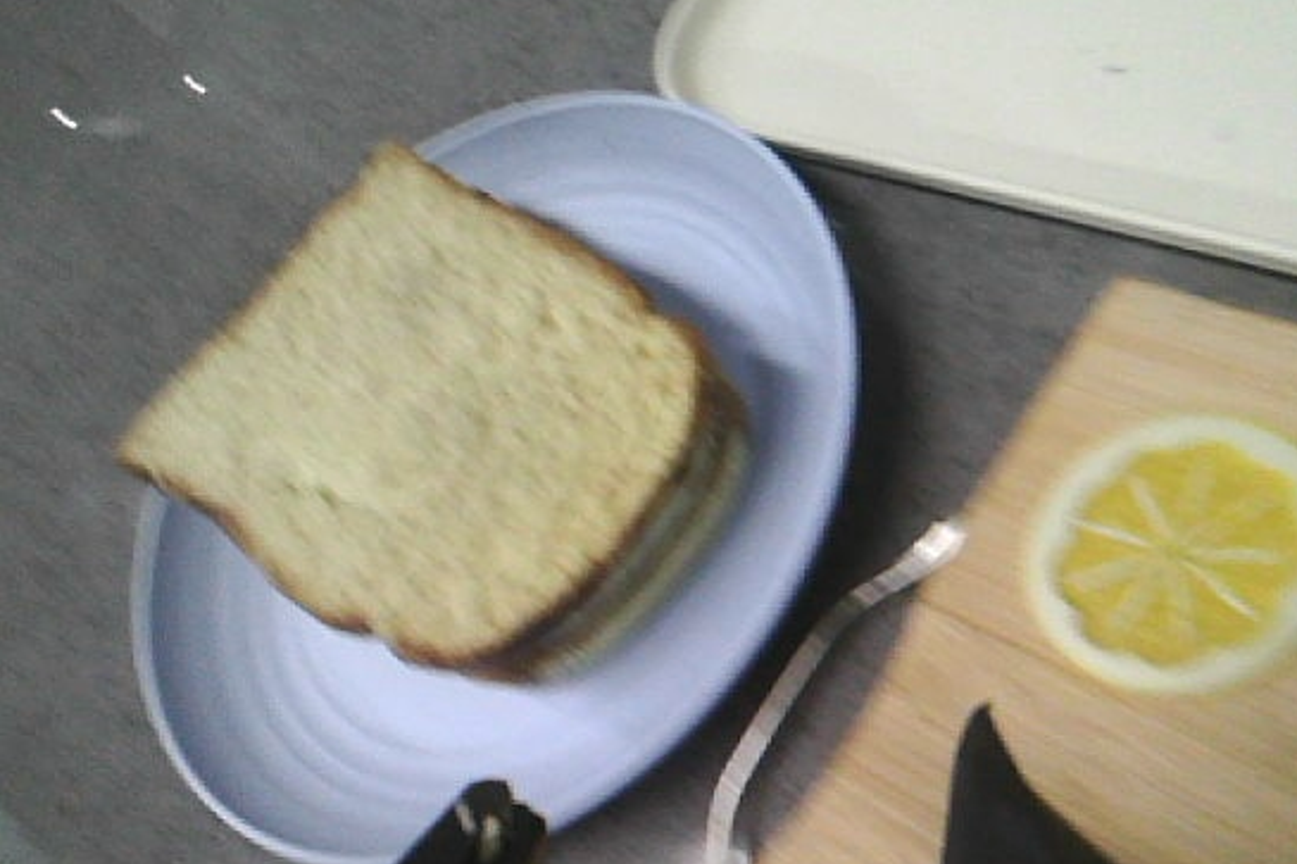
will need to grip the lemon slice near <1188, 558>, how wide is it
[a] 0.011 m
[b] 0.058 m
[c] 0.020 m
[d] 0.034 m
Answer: b
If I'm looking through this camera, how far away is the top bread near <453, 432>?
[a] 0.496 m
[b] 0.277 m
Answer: b
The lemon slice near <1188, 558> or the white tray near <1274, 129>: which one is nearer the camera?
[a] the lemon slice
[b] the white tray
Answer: a
